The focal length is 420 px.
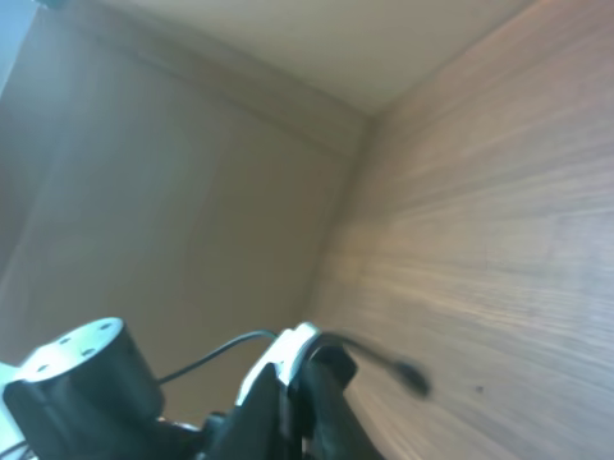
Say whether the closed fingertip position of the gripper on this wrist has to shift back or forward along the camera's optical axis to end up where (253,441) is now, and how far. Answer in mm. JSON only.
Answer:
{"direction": "back", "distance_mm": 35}

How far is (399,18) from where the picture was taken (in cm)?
61.9

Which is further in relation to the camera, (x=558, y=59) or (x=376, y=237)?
(x=376, y=237)

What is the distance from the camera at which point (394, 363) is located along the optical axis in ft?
1.565

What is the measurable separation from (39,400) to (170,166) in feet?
2.359

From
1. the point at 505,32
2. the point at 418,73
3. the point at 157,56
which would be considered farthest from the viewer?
the point at 157,56

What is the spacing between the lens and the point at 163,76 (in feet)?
2.910

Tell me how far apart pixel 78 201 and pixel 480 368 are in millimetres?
823

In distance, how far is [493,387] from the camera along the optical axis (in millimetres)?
331

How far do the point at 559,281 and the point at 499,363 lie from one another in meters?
0.080

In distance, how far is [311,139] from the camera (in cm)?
93.7

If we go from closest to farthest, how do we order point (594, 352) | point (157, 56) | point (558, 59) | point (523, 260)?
point (594, 352)
point (523, 260)
point (558, 59)
point (157, 56)

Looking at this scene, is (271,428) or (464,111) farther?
(464,111)

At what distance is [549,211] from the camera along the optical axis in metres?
0.348

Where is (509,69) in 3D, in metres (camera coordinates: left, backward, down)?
(-0.237, -0.486, -0.188)

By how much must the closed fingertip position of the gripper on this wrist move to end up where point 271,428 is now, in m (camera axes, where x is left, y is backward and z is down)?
(0.003, 0.030, -0.003)

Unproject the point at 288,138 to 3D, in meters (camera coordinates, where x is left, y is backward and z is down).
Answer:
(0.042, -0.929, -0.205)

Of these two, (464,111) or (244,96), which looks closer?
(464,111)

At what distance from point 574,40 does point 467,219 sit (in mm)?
197

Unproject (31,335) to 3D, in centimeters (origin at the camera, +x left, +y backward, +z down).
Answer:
(57.1, -83.9, 21.9)

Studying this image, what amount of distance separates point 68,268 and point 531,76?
2.872 feet

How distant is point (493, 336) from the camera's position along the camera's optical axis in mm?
352

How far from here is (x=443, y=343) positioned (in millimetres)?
410

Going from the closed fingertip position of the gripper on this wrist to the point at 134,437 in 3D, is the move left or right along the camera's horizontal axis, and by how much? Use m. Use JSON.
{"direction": "left", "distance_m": 0.094}

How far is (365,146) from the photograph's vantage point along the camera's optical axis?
91.7 cm

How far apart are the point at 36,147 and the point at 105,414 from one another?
0.823 metres

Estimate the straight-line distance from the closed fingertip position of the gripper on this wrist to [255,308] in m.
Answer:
0.825
